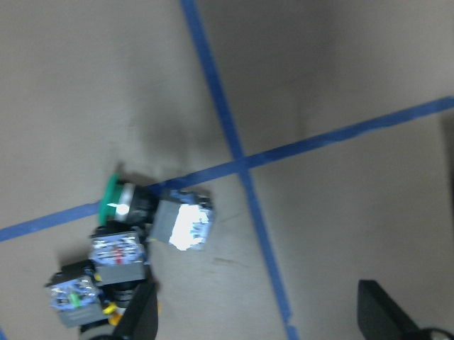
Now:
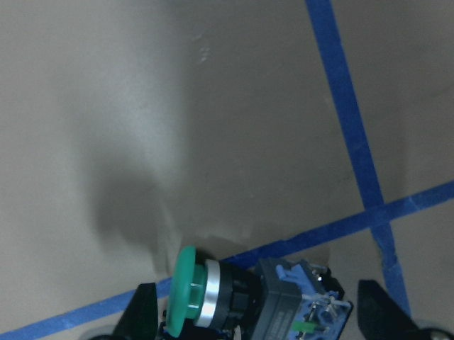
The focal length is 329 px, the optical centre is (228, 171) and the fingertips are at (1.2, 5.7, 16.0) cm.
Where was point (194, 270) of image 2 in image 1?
[114, 186]
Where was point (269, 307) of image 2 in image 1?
[161, 209]
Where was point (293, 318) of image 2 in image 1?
[176, 217]
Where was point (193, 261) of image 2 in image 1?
[115, 181]
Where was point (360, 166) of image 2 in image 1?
[228, 131]
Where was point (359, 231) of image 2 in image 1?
[229, 174]
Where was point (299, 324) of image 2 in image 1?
[180, 221]
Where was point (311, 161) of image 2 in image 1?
[197, 124]
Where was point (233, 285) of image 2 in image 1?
[140, 195]
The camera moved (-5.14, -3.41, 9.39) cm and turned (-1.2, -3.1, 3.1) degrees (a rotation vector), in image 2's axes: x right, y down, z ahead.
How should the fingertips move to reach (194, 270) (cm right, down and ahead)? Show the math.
In image 1: (114, 186)
Lens distortion: small
With the camera's turn undone = (114, 186) rotated by (1.2, 3.1, -3.1) degrees = (134, 184)
Shift in y = 184 - 270 = -86 px
Pixels from centre = 184 - 171 = 13 px
Depth = (focal length * move down - pixels from centre * move ahead) / shift = (329 * (-3.41) - 13 * 9.39) / (-86) = (-1121.89 - 122.07) / (-86) = -1243.96 / (-86) = 14.5 cm
Right of the camera = (x - centre x) * depth / focal length = (194 - 228) * 14.5 / 329 = -1.5 cm
Down from the camera = (y - centre y) * depth / focal length = (270 - 171) * 14.5 / 329 = 4.4 cm
Offset = (right, down, depth) - fingertips = (-1.5, 4.4, 14.5) - (1.2, 5.7, 16.0) = (-2.7, -1.3, -1.5) cm
Between the fingers? maybe
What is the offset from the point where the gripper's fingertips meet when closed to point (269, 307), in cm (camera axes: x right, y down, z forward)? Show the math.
In image 1: (161, 209)
Lens distortion: small
With the camera's turn undone = (161, 209) rotated by (1.2, 3.1, -3.1) degrees = (181, 205)
Shift in y = 205 - 307 = -102 px
Pixels from centre = 205 - 171 = 34 px
Depth = (focal length * move down - pixels from centre * move ahead) / shift = (329 * (-3.41) - 34 * 9.39) / (-102) = (-1121.89 - 319.26) / (-102) = -1441.15 / (-102) = 14.1 cm
Right of the camera = (x - centre x) * depth / focal length = (269 - 228) * 14.1 / 329 = 1.8 cm
Down from the camera = (y - centre y) * depth / focal length = (307 - 171) * 14.1 / 329 = 5.8 cm
Offset = (right, down, depth) - fingertips = (1.8, 5.8, 14.1) - (1.2, 5.7, 16.0) = (0.6, 0.1, -1.9) cm
Between the fingers? yes
